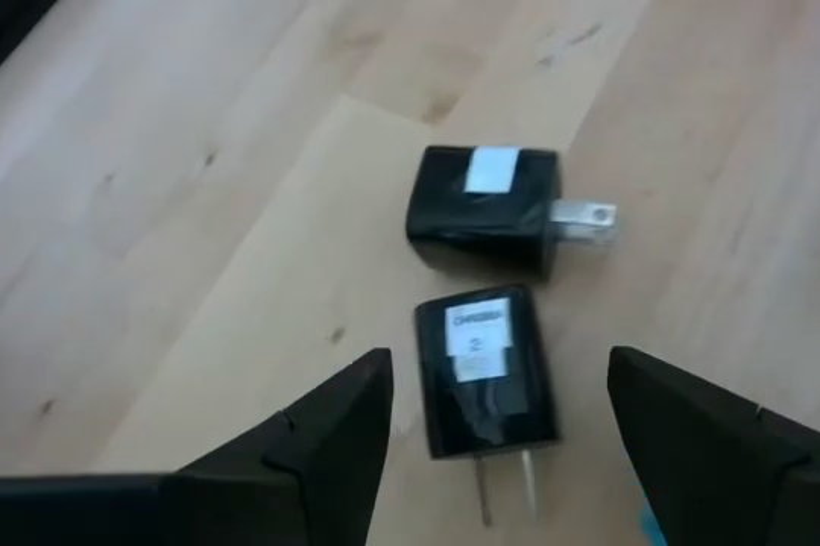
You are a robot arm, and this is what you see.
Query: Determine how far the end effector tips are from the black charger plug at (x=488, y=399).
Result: 1.0 cm
